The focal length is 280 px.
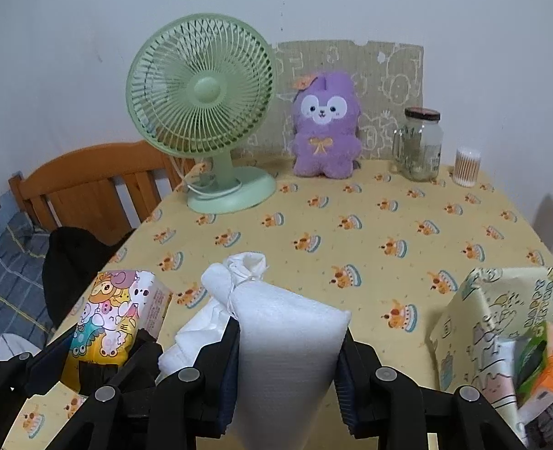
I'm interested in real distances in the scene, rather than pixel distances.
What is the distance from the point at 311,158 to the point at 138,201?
0.532m

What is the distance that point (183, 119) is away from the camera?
34.5 cm

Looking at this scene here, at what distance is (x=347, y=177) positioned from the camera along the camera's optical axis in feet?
1.765

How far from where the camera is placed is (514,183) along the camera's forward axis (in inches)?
21.60

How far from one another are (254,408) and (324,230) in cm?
31.7

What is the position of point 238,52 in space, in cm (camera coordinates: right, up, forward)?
(-5.3, 23.6, 33.0)

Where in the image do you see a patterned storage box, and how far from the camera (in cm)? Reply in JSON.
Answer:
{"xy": [494, 302], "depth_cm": 16.0}

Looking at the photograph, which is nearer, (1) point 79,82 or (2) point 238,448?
(2) point 238,448

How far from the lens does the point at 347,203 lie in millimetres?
452

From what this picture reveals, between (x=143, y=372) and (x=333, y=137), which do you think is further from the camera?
(x=333, y=137)

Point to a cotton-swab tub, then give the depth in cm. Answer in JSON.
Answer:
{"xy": [467, 167], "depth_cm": 45.9}

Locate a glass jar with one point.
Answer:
[419, 144]

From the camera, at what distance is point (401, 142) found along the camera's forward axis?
496 mm

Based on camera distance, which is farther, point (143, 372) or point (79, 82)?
point (79, 82)

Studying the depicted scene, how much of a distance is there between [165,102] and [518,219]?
1.931 ft

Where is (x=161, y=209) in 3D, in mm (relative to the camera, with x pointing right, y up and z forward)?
(-223, 34, 518)

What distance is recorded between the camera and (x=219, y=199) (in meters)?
0.478

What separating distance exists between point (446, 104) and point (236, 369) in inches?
26.00

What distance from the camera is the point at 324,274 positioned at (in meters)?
0.319

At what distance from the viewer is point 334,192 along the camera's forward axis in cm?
48.9

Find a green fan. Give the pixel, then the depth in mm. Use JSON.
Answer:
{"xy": [202, 119], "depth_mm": 352}

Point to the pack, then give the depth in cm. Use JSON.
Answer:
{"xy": [118, 315], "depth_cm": 12.1}

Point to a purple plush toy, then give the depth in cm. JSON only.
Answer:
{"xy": [325, 128], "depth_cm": 50.2}
